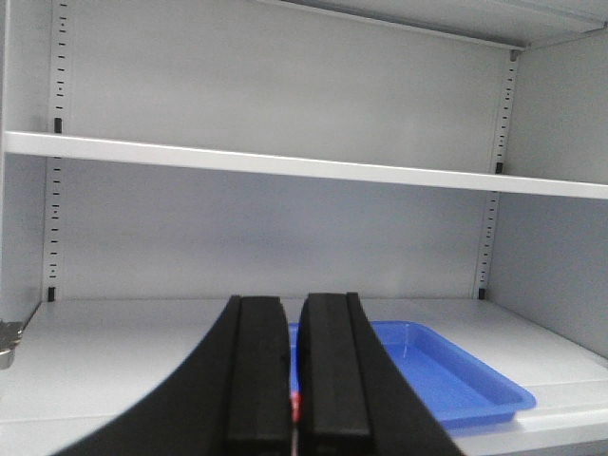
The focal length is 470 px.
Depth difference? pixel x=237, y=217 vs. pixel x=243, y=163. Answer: 34 cm
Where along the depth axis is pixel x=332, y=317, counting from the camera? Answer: 10 cm
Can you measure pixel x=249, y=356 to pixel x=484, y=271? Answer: 104 cm
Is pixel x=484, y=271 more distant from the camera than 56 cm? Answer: yes
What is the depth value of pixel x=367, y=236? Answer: 94 cm
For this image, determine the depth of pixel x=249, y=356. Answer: 9 cm
